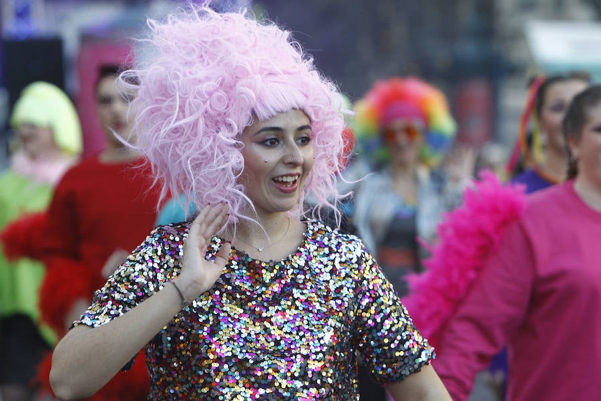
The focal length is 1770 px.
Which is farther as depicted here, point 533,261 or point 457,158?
point 457,158

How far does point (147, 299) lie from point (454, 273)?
2568 mm

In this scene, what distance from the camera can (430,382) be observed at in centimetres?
486

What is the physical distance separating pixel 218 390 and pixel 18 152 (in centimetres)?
933

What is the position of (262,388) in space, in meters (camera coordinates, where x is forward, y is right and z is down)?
(4.41, -0.09, 0.47)

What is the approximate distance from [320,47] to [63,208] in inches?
1981

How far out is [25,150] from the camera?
12812 millimetres

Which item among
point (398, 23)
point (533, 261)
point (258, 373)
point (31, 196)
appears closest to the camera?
point (258, 373)

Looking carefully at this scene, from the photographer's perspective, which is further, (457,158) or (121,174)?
(457,158)

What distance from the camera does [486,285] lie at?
6465mm

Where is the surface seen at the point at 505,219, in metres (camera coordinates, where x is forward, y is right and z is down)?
(6.77, 0.78, 0.07)

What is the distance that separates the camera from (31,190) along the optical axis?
12.3 meters

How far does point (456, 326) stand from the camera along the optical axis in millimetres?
6395

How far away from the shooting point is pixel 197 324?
4.45 meters

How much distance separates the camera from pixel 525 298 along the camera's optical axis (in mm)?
6367

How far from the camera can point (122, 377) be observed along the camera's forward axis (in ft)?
23.5

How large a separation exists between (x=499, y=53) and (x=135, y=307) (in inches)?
1796

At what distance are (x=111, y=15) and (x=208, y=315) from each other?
2400cm

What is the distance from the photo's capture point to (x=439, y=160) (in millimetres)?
14633

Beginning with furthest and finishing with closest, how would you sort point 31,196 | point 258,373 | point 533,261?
point 31,196 → point 533,261 → point 258,373

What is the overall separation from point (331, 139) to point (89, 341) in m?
1.24

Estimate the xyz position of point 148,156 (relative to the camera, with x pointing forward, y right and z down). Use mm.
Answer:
(4883, -419, -122)

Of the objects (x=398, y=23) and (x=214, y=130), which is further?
(x=398, y=23)
